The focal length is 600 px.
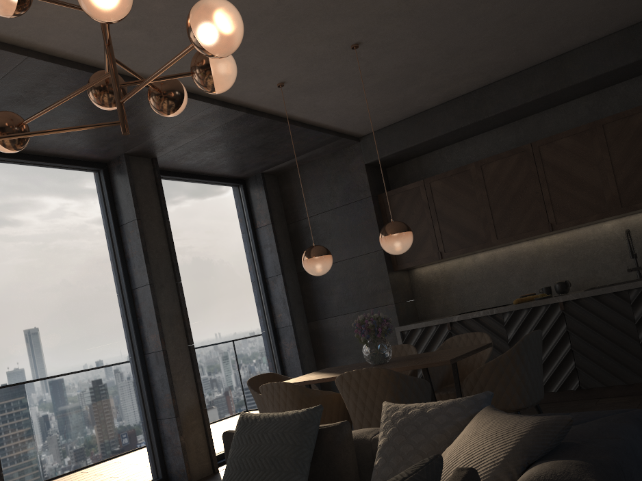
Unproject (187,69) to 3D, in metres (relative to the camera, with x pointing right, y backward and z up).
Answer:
(-0.93, -4.31, 1.18)

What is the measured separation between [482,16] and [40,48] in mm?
2959

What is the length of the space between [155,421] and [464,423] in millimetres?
3729

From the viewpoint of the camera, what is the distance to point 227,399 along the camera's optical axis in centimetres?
614

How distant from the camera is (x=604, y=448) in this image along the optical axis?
1801 mm

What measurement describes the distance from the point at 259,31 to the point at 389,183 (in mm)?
3345

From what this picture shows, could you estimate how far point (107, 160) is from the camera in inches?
220

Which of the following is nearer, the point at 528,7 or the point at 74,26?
the point at 74,26

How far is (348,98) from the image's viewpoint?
552 cm

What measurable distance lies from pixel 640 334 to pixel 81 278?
4.78 metres

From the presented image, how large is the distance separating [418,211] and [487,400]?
4.21 metres

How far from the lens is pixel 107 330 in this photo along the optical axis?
5.22 m

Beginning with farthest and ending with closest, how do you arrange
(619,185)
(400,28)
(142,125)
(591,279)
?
(591,279)
(619,185)
(142,125)
(400,28)

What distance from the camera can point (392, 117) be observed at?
629cm

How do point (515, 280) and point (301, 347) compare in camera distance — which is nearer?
point (515, 280)

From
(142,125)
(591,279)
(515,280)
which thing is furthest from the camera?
(515,280)

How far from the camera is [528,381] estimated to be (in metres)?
3.58

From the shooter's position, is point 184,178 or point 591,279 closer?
point 591,279

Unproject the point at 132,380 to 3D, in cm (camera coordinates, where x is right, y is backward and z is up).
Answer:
(-168, -528, -124)

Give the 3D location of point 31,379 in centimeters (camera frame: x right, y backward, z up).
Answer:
(-223, -456, -107)

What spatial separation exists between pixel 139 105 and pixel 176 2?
127 cm

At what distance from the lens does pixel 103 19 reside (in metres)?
2.20

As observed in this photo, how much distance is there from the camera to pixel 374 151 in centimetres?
664
